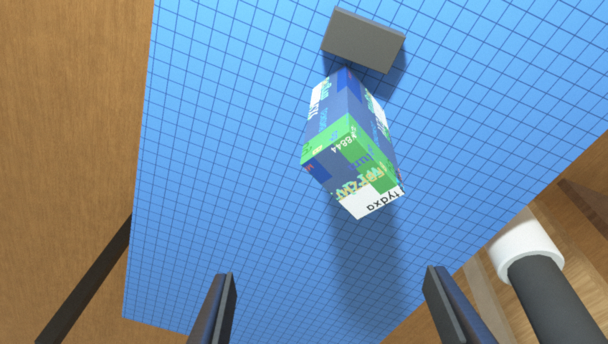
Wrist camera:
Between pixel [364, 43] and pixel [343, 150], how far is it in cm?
14.4 centimeters

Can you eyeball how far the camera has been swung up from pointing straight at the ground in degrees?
35°

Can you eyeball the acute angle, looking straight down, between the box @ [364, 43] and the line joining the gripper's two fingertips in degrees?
21°

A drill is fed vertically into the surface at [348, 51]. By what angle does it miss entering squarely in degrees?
0°

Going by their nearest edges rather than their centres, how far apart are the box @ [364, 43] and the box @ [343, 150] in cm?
0.9 centimeters

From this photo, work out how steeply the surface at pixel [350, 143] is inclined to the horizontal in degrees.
0°

